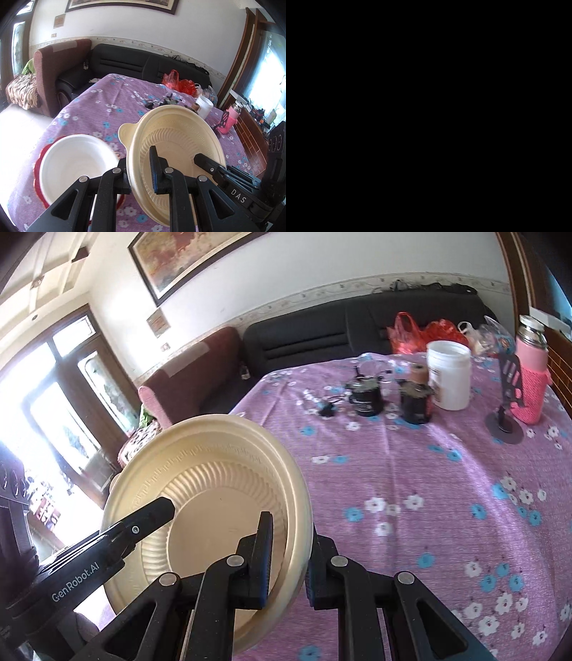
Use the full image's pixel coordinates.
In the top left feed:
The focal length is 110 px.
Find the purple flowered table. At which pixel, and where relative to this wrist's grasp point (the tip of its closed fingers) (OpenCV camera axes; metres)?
(100, 107), offset (-0.160, -0.084, 0.260)

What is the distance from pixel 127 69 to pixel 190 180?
4.887 ft

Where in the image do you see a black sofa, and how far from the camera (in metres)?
(143, 64), 1.330 metres

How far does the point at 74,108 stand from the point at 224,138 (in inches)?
26.84

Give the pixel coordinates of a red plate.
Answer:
(38, 171)

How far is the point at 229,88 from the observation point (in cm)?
129.9

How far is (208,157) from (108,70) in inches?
58.88

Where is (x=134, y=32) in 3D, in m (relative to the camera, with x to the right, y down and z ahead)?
(-0.124, -1.300, 1.245)

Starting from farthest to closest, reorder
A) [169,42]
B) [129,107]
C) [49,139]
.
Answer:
[169,42] > [129,107] > [49,139]

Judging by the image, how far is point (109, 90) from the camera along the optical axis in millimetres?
496

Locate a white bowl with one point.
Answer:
[77, 164]

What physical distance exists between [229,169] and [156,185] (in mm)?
151

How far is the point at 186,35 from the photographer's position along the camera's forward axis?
1.180m

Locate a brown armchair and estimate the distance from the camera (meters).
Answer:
(59, 71), 0.934 meters

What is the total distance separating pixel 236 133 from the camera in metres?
0.497

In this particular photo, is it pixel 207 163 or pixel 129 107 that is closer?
pixel 207 163

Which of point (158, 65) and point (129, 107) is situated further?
point (158, 65)

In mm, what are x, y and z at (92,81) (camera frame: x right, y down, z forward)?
(-655, -506, 1261)

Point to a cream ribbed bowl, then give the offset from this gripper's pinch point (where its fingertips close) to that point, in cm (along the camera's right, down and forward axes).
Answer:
(179, 135), offset (5.2, -1.3, 2.0)

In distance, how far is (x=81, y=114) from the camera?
0.329 meters

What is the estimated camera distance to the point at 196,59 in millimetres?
1394

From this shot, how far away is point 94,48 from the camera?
48.38 inches

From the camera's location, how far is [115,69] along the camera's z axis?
132.4cm
